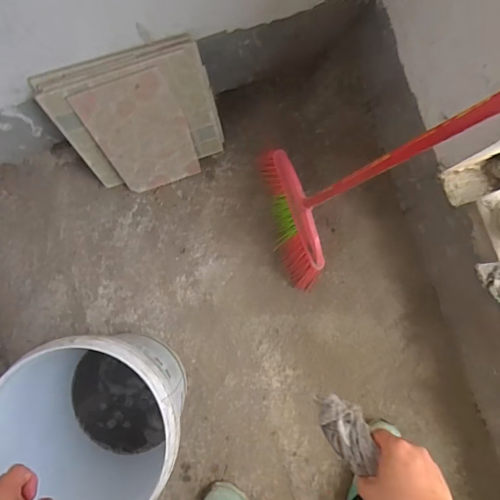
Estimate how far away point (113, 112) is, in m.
0.835
